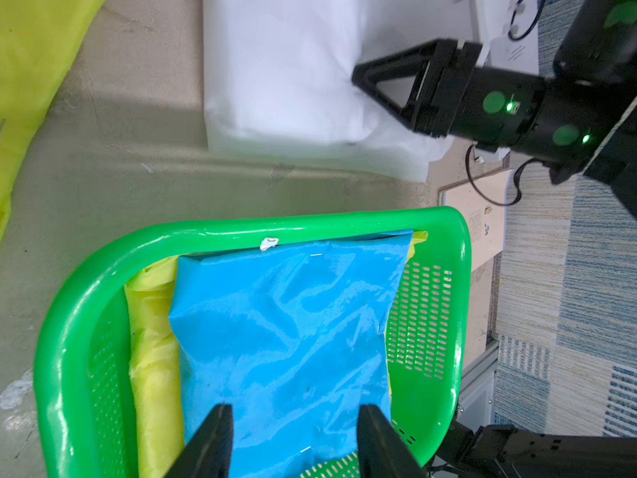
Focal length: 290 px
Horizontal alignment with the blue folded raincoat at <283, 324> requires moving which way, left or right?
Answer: My answer: left.
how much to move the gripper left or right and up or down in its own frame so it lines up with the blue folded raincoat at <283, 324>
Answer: You'd move 0.5 in to the left and 2.0 in down.
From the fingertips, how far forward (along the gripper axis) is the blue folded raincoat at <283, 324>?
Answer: 4.2 in ahead.
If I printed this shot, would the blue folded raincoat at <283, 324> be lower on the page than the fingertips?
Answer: No.
